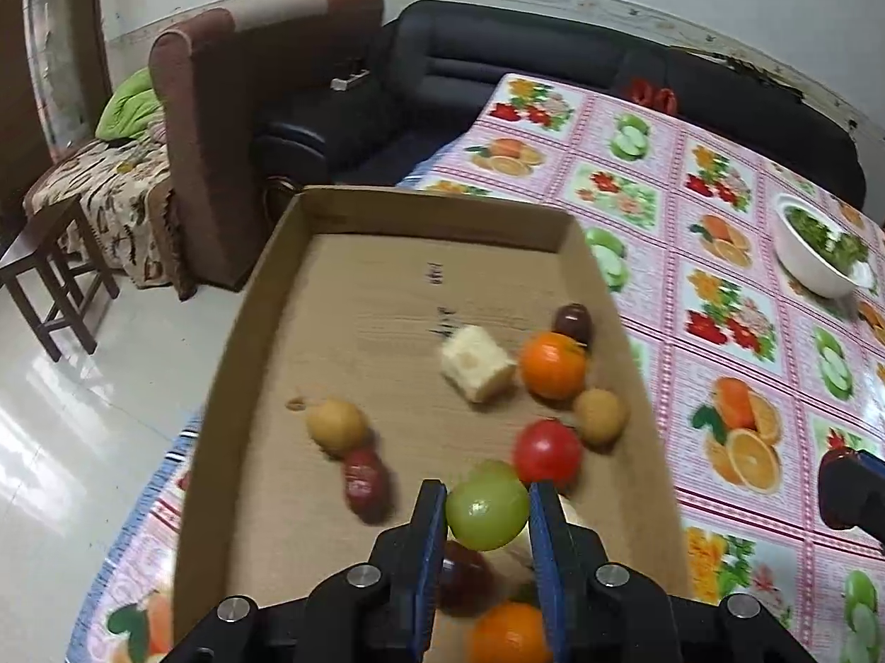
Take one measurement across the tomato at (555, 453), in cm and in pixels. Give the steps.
True size ≈ 3.2 cm
Endpoints: (514, 447), (581, 457)
Apparent size = √((581 - 514)² + (457 - 447)²) = 68 px
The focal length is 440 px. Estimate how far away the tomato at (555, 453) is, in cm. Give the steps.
Depth = focal length × true size / apparent size = 440 × 3.2 / 68 = 20.7 cm
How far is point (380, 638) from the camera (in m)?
0.068
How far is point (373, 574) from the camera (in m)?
0.079
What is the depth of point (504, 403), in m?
0.235
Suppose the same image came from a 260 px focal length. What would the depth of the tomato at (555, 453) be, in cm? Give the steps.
Depth = focal length × true size / apparent size = 260 × 3.2 / 68 = 12.2 cm
